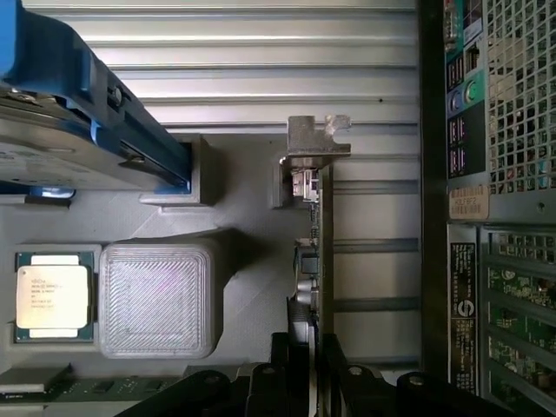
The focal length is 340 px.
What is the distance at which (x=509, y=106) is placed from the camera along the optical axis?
0.520 ft

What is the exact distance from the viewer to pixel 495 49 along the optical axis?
167 millimetres

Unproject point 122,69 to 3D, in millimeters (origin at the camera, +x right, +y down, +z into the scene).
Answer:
(-105, -98, 231)

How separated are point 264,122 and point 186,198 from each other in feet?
0.268

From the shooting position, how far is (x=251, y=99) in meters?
0.232

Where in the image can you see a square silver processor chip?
[52,294]

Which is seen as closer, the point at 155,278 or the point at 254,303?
the point at 155,278

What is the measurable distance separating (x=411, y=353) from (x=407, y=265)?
59 millimetres

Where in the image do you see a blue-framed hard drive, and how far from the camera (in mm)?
[78,113], 86 mm

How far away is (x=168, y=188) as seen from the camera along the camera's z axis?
190 mm

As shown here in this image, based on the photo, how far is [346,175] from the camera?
23.2 centimetres

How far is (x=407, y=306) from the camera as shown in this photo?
229mm

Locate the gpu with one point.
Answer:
(321, 252)

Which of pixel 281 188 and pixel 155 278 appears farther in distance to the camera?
pixel 281 188

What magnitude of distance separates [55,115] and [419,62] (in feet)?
0.682

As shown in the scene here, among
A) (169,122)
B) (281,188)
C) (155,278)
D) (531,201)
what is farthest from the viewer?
(169,122)

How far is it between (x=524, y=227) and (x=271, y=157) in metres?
0.147

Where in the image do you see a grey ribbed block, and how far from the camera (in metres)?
(156, 301), 0.080 metres

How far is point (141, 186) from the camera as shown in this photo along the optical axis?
19.3 cm

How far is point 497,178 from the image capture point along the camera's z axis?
0.165 meters

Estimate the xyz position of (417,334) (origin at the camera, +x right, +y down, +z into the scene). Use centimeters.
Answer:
(9.4, 8.2, 22.8)
